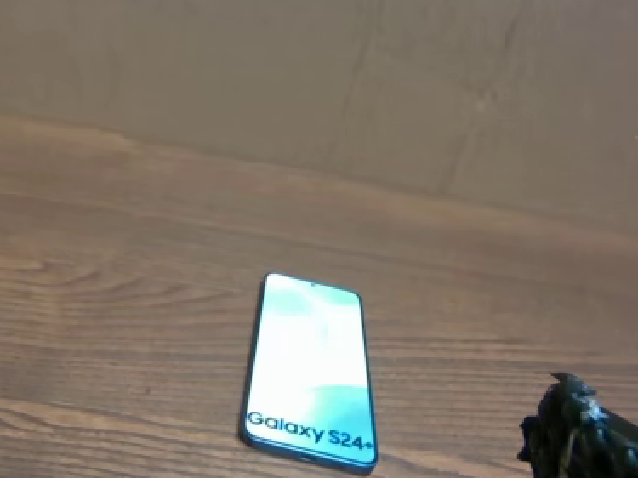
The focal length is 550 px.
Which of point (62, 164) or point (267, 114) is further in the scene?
point (267, 114)

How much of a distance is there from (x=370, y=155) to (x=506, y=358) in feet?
0.895

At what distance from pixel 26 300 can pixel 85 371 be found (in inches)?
2.87

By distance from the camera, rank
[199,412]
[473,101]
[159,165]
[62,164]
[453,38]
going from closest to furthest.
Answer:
[199,412]
[62,164]
[159,165]
[453,38]
[473,101]

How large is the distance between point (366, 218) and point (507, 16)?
0.801ft

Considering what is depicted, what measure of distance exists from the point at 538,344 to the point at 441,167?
0.810 feet

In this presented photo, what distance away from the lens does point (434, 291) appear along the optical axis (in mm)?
484

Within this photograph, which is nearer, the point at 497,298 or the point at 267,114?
the point at 497,298

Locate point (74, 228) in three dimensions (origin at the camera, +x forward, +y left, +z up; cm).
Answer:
(40.8, 19.1, 0.8)

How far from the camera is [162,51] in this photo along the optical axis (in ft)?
1.716

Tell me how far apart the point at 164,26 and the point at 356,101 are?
0.210 meters

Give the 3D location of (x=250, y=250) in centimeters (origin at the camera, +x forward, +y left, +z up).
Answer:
(45.5, 5.7, -1.0)

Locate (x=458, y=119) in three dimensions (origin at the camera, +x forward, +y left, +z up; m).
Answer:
(0.621, -0.147, 0.128)

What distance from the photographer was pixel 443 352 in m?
0.416

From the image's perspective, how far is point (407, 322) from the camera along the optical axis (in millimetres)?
433

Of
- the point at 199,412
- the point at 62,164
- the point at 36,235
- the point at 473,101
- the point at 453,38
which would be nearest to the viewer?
the point at 199,412

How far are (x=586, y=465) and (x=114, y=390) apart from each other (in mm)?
264

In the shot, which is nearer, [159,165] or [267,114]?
[159,165]

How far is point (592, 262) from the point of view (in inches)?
24.76

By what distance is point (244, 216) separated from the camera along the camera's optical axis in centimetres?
49.8

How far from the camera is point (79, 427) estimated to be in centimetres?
26.9

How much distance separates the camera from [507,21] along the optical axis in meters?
0.577

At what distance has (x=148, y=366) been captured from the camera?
31.7 cm
